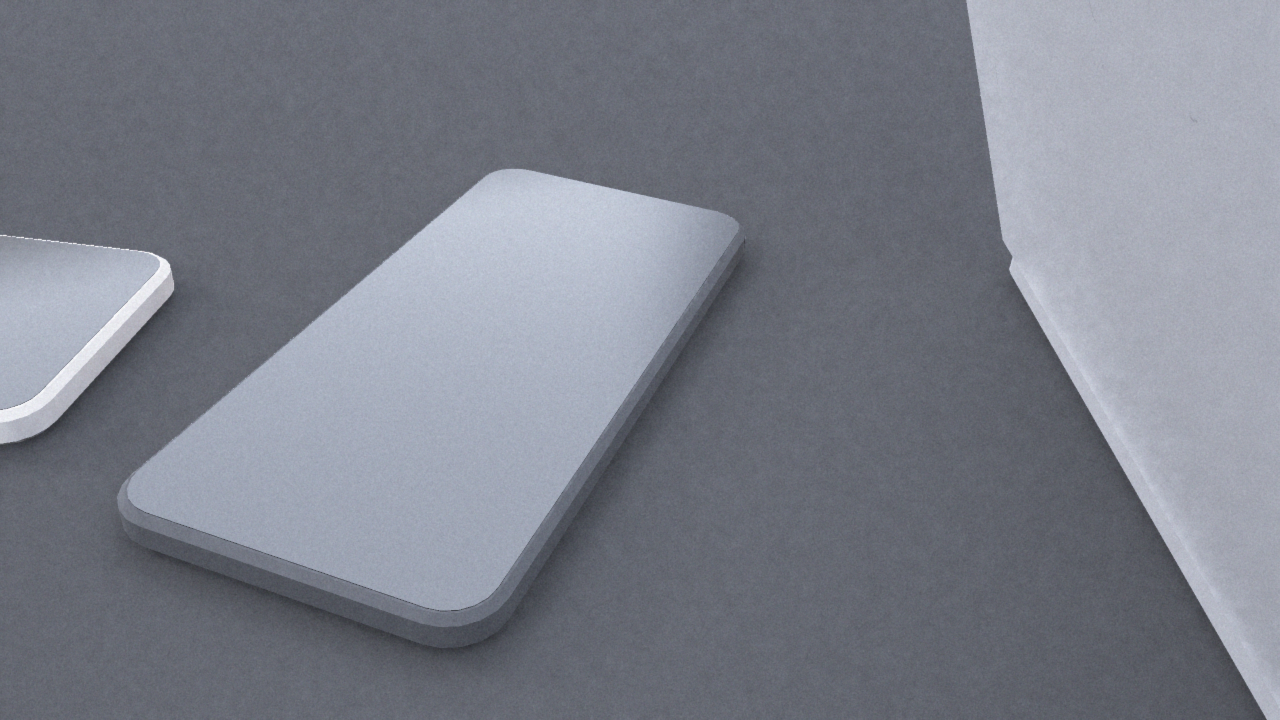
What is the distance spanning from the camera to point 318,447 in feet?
0.713

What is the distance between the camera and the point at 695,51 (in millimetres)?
434

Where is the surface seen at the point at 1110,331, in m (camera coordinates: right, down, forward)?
(0.090, -0.005, 0.219)

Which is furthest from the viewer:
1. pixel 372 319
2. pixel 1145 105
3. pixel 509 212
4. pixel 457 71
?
pixel 457 71

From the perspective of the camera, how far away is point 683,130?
371mm

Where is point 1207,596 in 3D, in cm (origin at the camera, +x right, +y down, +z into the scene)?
(10.1, 4.2, 20.2)

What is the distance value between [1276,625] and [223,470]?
17.8cm

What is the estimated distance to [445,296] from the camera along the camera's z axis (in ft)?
0.867

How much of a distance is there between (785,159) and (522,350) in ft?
0.472

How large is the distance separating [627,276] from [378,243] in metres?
0.071

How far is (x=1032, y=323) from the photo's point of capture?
28.4cm

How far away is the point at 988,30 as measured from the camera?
0.829 feet

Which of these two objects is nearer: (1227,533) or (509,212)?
(1227,533)

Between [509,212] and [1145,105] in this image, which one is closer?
[1145,105]

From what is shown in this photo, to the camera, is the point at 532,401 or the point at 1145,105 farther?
the point at 532,401

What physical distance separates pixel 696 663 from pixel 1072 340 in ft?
0.398

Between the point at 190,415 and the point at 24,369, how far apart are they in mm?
34

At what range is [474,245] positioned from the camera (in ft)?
0.934

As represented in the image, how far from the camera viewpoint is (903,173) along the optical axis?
35.3 centimetres

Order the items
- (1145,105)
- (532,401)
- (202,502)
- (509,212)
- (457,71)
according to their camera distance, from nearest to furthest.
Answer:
(1145,105)
(202,502)
(532,401)
(509,212)
(457,71)

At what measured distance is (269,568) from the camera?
7.58 inches

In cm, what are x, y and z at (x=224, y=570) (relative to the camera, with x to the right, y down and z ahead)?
(-7.2, 3.6, 19.7)

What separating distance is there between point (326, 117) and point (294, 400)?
0.537 feet
